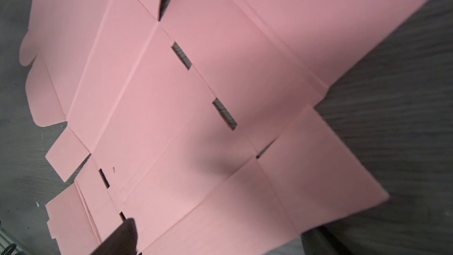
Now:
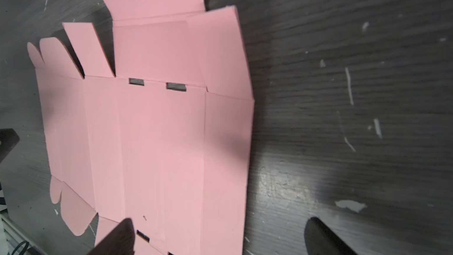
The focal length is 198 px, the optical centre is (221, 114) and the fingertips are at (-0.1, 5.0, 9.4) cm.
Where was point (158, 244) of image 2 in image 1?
[116, 200]
